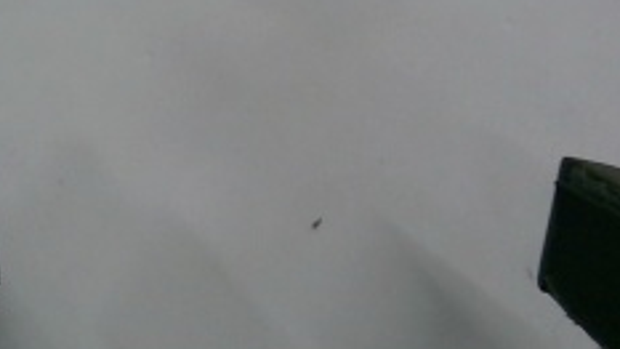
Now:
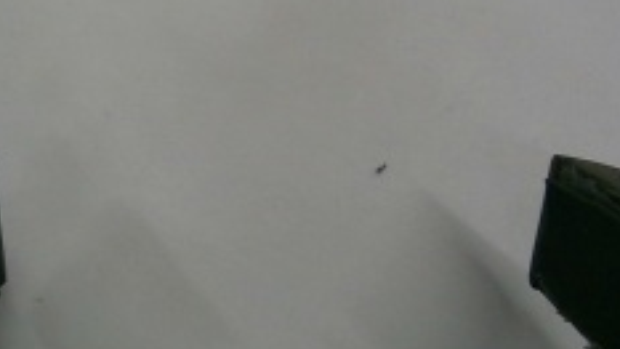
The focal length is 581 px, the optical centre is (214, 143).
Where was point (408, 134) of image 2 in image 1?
[345, 187]
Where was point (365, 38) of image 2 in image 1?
[305, 95]
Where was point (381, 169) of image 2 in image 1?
[320, 222]
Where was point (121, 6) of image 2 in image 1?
[74, 74]
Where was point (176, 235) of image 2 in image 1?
[128, 296]
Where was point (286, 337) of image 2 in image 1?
out of view
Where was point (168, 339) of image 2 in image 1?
out of view
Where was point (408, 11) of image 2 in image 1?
[345, 67]
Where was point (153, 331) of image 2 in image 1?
out of view
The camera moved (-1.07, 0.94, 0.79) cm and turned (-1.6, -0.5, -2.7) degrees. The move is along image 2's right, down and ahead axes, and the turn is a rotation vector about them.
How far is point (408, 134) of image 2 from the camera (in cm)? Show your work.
Match in image 1: (345, 187)
Lens distortion: small
Without the rotation = (345, 187) rotated by (1.6, 0.5, 2.7) degrees = (348, 177)
Parallax in x = 348 − 408 = -60 px
Pixels from centre = 348 − 214 = 134 px
Depth = (focal length × move right − pixels from centre × move ahead) / parallax = (581 × (-1.07) − 134 × 0.79) / (-60) = (-621.67 − 105.86) / (-60) = -727.53 / (-60) = 12.1 cm
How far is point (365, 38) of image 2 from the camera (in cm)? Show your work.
Match in image 1: (305, 95)
Lens distortion: small
Without the rotation = (305, 95) rotated by (1.6, 0.5, 2.7) degrees = (313, 83)
Parallax in x = 313 − 365 = -52 px
Pixels from centre = 313 − 214 = 99 px
Depth = (focal length × move right − pixels from centre × move ahead) / parallax = (581 × (-1.07) − 99 × 0.79) / (-52) = (-621.67 − 78.21) / (-52) = -699.88 / (-52) = 13.5 cm
